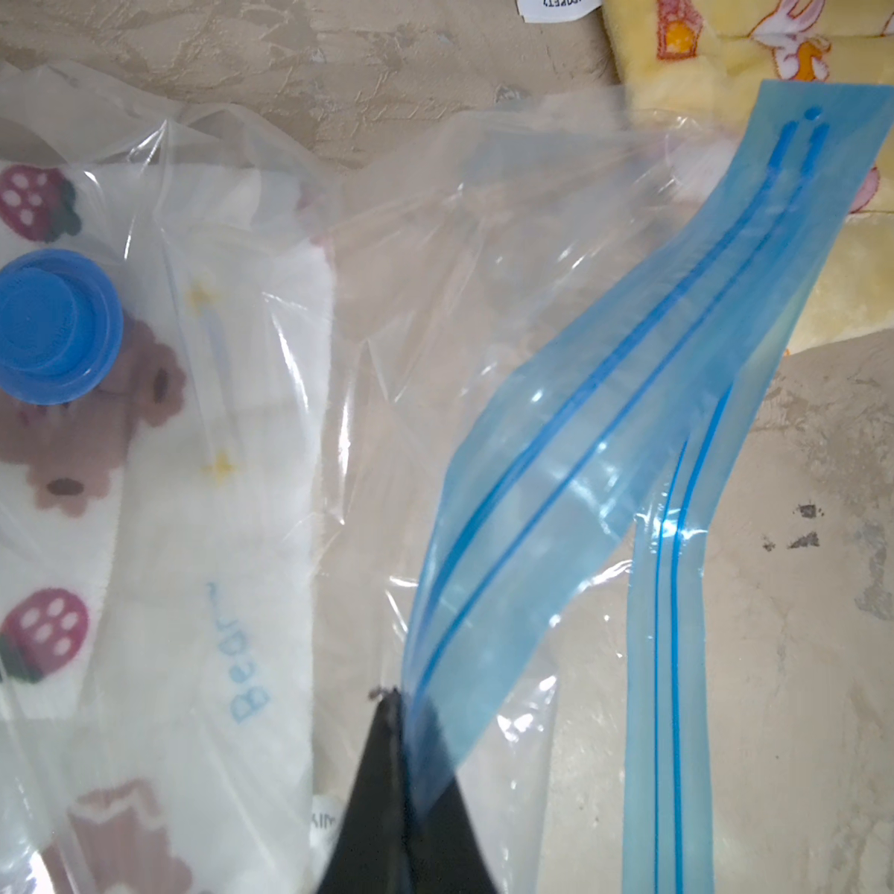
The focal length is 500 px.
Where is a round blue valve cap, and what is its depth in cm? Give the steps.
Position in the image: (51, 311)
Opposite edges: (25, 255), (73, 399)
Size in pixels = √((73 − 25)² + (399 − 255)²) = 152 px
True size ≈ 6.1 cm
Distance = focal length × true size / size in pixels = 500 × 6.1 / 152 = 20.1 cm
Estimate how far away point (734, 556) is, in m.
0.28
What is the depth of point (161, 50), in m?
0.24
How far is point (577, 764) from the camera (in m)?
0.25
